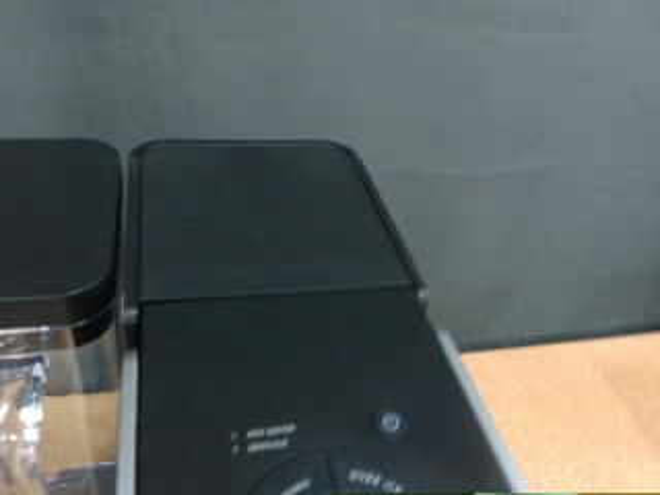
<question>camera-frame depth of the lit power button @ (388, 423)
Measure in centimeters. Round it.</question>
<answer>Looks like 20 cm.</answer>
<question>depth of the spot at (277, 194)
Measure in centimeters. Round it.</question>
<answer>Looks like 31 cm.</answer>
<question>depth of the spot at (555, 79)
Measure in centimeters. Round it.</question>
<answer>Looks like 56 cm.</answer>
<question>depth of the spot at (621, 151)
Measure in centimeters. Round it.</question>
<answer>Looks like 62 cm.</answer>
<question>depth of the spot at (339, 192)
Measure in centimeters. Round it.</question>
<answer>Looks like 31 cm.</answer>
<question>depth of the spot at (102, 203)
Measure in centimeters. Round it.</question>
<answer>Looks like 28 cm.</answer>
